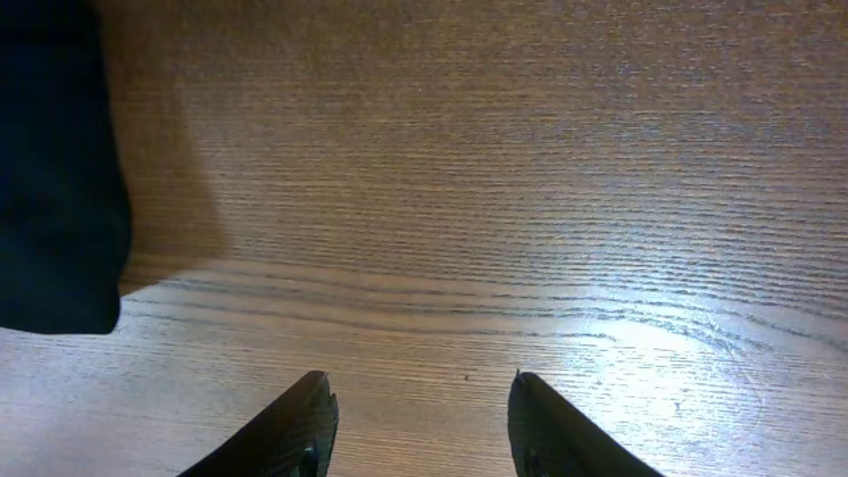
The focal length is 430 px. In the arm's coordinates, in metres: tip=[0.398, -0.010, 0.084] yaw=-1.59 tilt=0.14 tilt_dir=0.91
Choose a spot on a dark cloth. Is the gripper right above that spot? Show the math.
Dark cloth: at (62, 192)
Spot straight below the gripper: (445, 246)
Error right in the picture ≈ -0.154 m
Error up in the picture ≈ 0.024 m
Picture right, in the arm's axes = (cos(yaw), sin(yaw)) = (cos(-1.59), sin(-1.59)) = (-0.019, -1.000)
Picture up, in the arm's axes = (-sin(yaw), cos(yaw)) = (1.000, -0.019)
Move = error right × picture right + error up × picture up = -0.154 × (-0.019, -1.000) + 0.024 × (1.000, -0.019) = (0.027, 0.154) m
New position = tip + move = (0.398, -0.010) + (0.027, 0.154) = (0.425, 0.144) m
Distance to move = √(0.027² + 0.154²) = 0.156 m
Lined up (within 0.02 m)? 0.156 ≥ 0.02, so no
